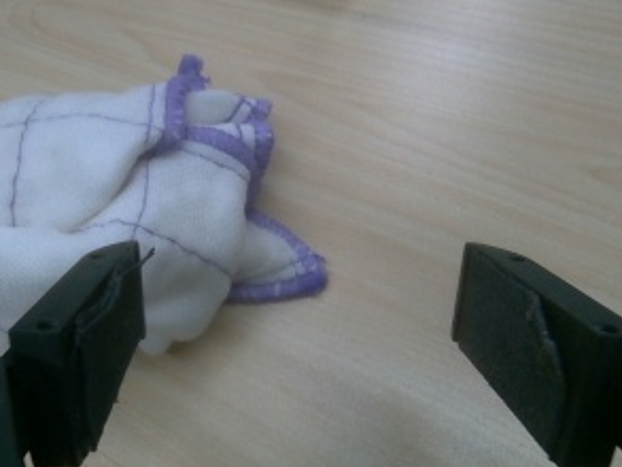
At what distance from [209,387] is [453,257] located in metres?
0.093

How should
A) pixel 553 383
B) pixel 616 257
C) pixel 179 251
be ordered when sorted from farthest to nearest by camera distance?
1. pixel 616 257
2. pixel 179 251
3. pixel 553 383

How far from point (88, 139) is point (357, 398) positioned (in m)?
0.109

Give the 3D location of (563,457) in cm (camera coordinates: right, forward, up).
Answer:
(3.8, 7.5, -3.4)

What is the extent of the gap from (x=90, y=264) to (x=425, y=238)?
12.1 centimetres

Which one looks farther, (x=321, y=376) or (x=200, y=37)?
(x=200, y=37)

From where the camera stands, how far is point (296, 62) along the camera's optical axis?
229 mm

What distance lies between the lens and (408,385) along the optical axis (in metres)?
0.139

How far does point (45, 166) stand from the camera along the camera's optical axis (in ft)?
0.416

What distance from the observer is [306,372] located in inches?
5.50

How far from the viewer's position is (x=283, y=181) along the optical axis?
184 mm

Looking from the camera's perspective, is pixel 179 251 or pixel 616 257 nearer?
pixel 179 251

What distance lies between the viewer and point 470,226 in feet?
0.569

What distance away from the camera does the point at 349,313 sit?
0.498ft

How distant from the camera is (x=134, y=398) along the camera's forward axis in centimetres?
13.2

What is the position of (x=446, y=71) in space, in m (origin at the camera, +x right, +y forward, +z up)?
(0.063, 0.227, 0.076)

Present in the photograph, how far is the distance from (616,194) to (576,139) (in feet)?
0.097

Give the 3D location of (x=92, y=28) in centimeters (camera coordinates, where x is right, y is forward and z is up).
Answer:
(-12.3, 24.6, 11.5)

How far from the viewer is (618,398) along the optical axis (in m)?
0.072

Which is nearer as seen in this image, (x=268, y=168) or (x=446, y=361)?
(x=446, y=361)

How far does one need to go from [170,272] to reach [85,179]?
0.116ft

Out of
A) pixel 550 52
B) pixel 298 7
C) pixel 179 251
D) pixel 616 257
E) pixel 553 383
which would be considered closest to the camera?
pixel 553 383

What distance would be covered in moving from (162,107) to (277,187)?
60 millimetres
